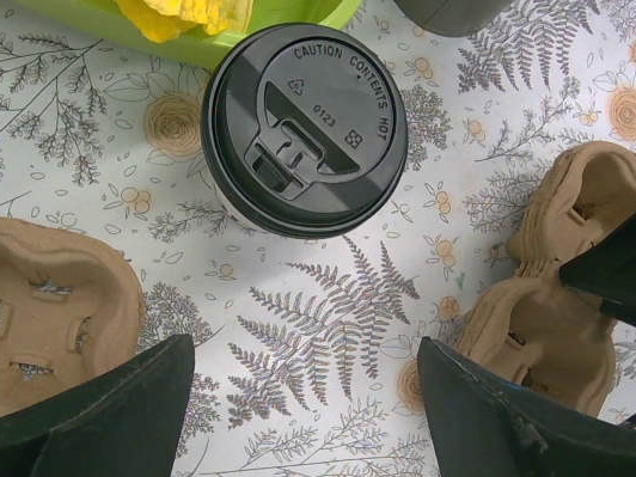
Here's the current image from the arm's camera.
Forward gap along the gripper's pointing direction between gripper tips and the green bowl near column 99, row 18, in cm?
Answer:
15.1cm forward.
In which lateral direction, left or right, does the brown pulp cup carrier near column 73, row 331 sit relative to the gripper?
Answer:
For the brown pulp cup carrier near column 73, row 331, it's left.
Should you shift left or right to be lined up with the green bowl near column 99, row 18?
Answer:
Confirmed: left.
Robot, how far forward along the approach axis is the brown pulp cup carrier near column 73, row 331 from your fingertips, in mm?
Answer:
67mm.
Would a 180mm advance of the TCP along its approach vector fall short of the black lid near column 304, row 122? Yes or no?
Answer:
No.
